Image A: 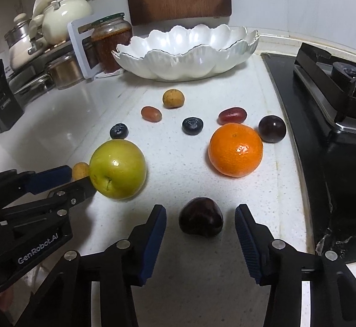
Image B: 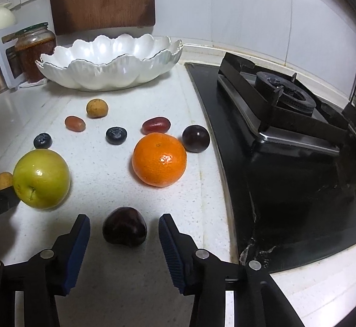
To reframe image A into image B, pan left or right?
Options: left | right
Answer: right
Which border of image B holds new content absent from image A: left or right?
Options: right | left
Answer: right
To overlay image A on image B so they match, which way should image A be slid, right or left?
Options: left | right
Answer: left
